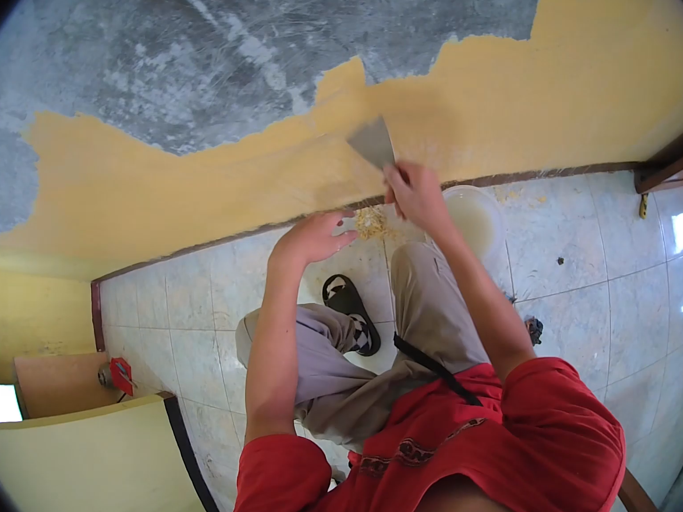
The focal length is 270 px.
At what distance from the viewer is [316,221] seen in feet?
1.35

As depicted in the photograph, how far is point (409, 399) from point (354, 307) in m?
0.43

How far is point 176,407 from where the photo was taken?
1.25 meters

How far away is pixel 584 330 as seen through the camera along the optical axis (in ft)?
2.05

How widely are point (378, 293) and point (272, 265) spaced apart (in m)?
0.58

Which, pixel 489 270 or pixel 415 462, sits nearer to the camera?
pixel 415 462

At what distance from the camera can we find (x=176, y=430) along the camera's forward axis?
46.21 inches

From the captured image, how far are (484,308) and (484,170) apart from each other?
496mm

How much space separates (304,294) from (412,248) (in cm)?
48.3

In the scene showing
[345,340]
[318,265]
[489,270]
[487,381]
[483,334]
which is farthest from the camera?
[318,265]

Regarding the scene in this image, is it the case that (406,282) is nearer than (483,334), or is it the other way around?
(483,334)

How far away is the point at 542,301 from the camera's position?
0.70 m

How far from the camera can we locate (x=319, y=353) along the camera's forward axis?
1.505 feet

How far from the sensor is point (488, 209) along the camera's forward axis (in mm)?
625

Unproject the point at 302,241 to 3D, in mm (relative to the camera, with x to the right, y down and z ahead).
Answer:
(-54, -20, 375)

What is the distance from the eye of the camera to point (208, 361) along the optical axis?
1.16 meters

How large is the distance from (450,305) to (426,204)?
9.90 inches

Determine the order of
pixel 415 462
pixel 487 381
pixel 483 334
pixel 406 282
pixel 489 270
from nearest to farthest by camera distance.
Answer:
pixel 415 462 < pixel 483 334 < pixel 487 381 < pixel 406 282 < pixel 489 270

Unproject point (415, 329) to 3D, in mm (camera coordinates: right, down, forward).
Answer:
(159, 158, 558)

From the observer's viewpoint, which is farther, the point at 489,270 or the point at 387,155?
the point at 489,270

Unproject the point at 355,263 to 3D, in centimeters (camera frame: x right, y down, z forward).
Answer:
(4.7, 2.7, 92.4)

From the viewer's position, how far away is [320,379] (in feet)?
1.36

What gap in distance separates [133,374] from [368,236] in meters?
2.10
